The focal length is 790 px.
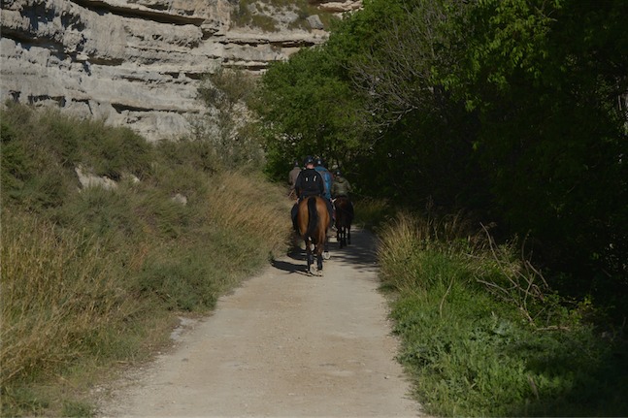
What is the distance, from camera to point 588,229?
11.3m

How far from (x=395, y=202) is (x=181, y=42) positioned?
2070 centimetres

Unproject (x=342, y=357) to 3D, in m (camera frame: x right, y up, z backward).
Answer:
(0.33, -1.72, -9.13)

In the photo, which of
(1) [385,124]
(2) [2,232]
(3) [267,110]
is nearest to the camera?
(2) [2,232]

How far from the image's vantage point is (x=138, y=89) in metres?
36.4

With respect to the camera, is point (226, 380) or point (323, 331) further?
point (323, 331)

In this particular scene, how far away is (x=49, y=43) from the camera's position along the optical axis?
88.4 feet

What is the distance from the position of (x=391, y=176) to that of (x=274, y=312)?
12324 millimetres

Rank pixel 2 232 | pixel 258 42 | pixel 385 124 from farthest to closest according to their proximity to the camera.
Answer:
pixel 258 42 → pixel 385 124 → pixel 2 232

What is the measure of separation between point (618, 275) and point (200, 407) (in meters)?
6.64

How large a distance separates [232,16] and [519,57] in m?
40.5

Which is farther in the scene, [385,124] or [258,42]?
[258,42]

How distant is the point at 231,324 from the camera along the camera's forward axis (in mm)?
10883

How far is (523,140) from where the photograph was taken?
13656mm

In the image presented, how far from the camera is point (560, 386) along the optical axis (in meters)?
7.21

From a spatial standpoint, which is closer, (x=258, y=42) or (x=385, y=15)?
(x=385, y=15)

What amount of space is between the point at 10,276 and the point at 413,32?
13407 millimetres

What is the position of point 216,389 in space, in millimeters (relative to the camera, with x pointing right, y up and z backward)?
(-946, -1760, -7695)

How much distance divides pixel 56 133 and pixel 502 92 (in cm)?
1061

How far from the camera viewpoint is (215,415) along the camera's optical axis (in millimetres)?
6879

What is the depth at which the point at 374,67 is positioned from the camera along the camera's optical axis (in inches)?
847

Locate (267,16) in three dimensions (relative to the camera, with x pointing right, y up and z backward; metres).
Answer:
(-3.05, 12.66, -51.72)

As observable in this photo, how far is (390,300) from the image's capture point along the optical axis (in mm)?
12914
